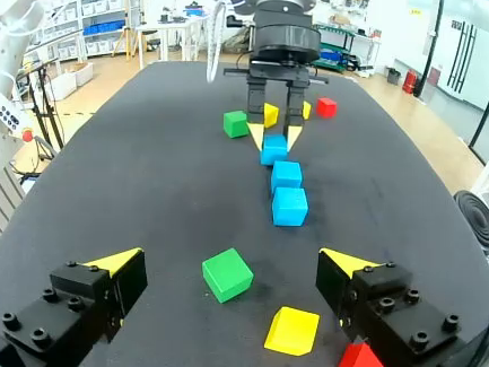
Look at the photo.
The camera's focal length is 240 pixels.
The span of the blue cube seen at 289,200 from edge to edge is 3.5 cm.
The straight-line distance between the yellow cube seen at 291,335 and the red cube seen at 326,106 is 41.5 cm.
